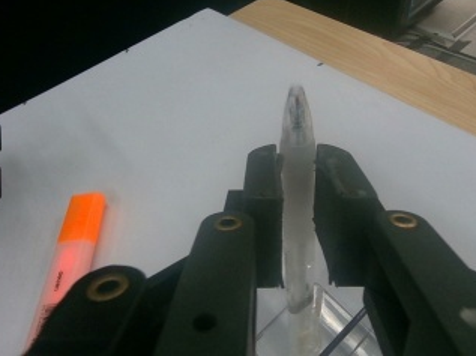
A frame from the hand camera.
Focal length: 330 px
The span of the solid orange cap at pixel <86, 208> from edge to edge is 1.0 in.
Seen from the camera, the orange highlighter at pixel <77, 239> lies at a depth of 8.7 in.
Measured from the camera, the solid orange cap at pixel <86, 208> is 9.3 in away.
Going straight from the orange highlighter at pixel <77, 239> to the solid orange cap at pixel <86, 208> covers 1.0 in.
